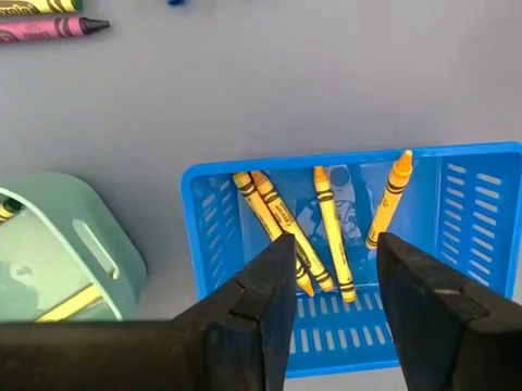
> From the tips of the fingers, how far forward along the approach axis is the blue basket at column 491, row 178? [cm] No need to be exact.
Close to 7 centimeters.
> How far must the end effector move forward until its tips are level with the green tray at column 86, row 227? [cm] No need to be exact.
Around 5 centimeters forward.
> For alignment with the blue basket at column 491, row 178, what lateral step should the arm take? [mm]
Around 80 millimeters right.
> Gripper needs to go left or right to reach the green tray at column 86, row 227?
Left, I think.
